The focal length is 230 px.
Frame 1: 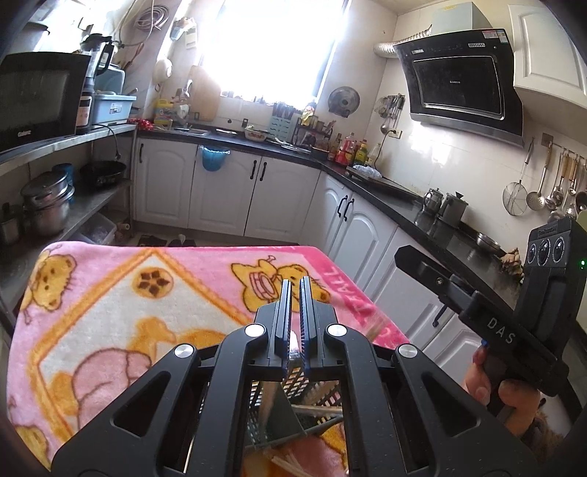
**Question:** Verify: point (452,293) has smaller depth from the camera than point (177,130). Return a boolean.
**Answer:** True

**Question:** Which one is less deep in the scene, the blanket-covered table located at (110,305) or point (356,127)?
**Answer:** The blanket-covered table located at (110,305).

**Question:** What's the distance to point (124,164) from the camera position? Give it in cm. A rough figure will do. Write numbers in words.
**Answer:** One hundred seven centimetres.

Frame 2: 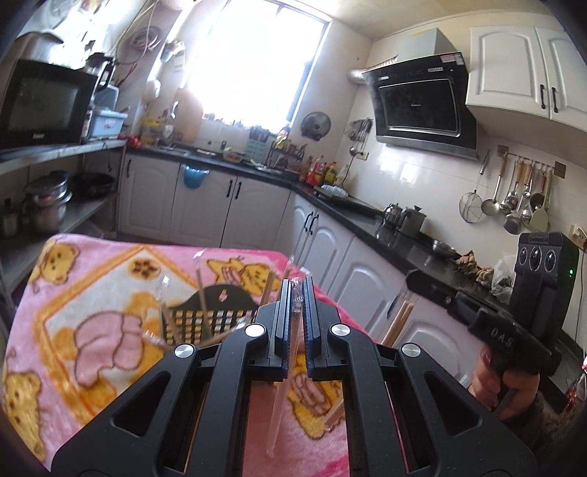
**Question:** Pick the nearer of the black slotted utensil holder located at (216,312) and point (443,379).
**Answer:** Point (443,379).

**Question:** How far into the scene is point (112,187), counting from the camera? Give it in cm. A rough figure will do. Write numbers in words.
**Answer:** One hundred thirteen centimetres.

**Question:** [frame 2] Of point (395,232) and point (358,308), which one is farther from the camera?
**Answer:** Point (395,232).

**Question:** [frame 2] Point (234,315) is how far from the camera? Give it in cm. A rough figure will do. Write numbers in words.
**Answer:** Thirty-one centimetres.

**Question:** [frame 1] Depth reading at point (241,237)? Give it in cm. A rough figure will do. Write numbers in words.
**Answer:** One hundred sixty centimetres.

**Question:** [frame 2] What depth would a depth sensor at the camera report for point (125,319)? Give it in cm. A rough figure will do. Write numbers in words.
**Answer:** Thirty-one centimetres.

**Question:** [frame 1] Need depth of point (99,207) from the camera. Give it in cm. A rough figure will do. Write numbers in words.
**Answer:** Eighty centimetres.

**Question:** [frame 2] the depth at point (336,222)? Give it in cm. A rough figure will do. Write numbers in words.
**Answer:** One hundred eleven centimetres.

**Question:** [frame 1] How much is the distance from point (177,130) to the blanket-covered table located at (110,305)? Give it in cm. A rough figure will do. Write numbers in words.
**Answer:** One hundred thirty-one centimetres.

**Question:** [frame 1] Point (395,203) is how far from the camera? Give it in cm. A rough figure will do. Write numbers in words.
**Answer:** Ninety-four centimetres.

